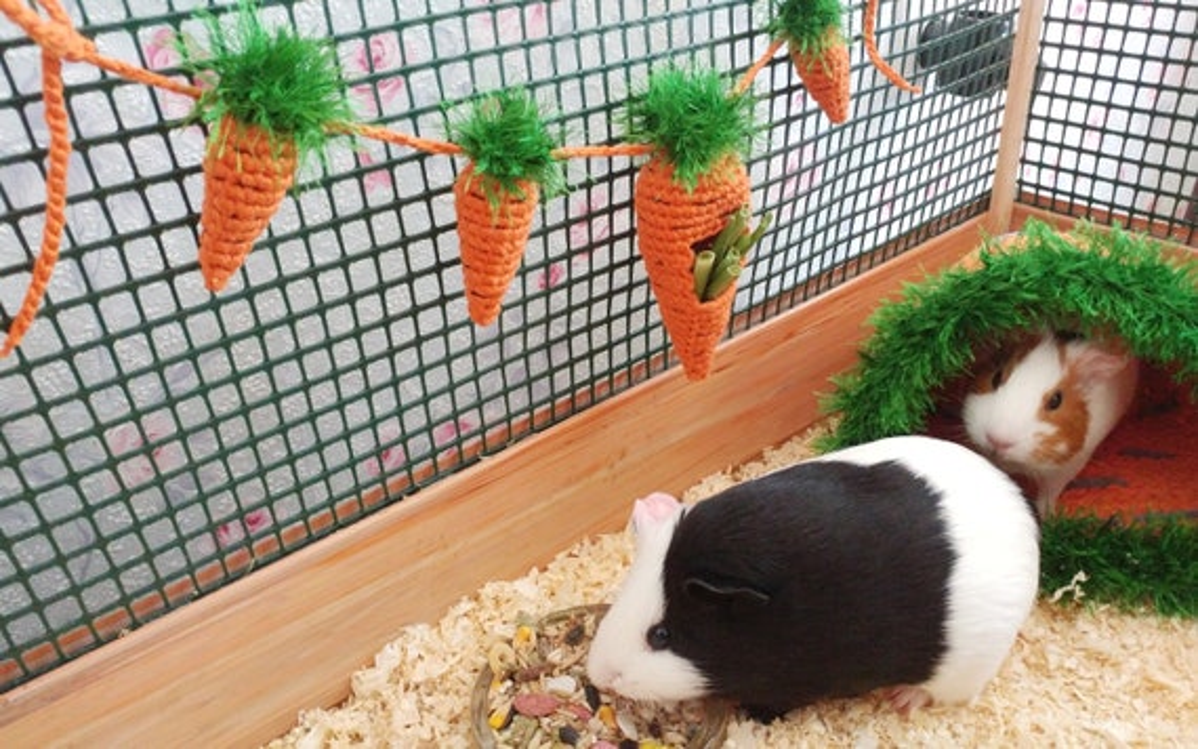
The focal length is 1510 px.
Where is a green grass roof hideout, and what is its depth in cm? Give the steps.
Pixel: (1030, 301)
Edge pixels: (963, 268), (1194, 617)
Apparent span = √((1194 - 963)² + (617 - 268)²) = 419 px
Physical span ≈ 27.2 cm
Depth = focal length × physical span / apparent span = 1510 × 27.2 / 419 = 98.0 cm
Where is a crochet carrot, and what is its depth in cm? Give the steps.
Pixel: (690, 200)
Edge pixels: (690, 72), (690, 377)
Apparent span = 377 - 72 = 305 px
Physical span ≈ 16.4 cm
Depth = focal length × physical span / apparent span = 1510 × 16.4 / 305 = 81.2 cm
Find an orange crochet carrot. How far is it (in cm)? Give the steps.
Pixel: (499, 192)
Edge pixels: (482, 325), (513, 89)
Apparent span = √((513 - 482)² + (325 - 89)²) = 238 px
Physical span ≈ 11.7 cm
Depth = focal length × physical span / apparent span = 1510 × 11.7 / 238 = 74.2 cm
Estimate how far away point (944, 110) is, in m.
1.134
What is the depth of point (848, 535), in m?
0.860
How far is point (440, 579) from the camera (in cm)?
97.6
